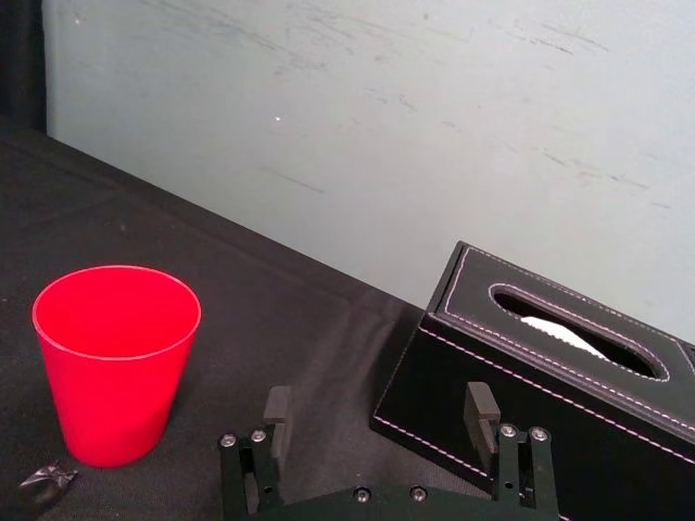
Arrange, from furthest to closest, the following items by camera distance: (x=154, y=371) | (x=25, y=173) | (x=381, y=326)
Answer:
(x=25, y=173) → (x=381, y=326) → (x=154, y=371)

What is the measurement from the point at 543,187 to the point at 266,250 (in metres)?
0.42

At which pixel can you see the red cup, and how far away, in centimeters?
(114, 361), 15.7 centimeters

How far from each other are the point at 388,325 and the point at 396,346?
0.03 meters

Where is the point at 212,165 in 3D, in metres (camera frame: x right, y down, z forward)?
(-0.251, -0.183, 0.767)

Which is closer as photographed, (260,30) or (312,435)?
(312,435)

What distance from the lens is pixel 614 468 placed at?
0.22m

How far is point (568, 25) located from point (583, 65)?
0.174ft

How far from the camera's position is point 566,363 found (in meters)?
0.23

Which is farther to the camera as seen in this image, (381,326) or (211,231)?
(211,231)

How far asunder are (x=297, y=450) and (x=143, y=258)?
0.21m

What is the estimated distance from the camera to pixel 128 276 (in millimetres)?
207

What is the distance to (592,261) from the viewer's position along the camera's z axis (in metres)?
0.63

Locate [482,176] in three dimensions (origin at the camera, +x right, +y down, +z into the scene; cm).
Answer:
(19.4, -13.5, 63.4)

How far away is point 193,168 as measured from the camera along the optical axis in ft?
2.56

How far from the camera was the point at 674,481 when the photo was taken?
0.21m

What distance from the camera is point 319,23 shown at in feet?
2.04

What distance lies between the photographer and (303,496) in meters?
0.22
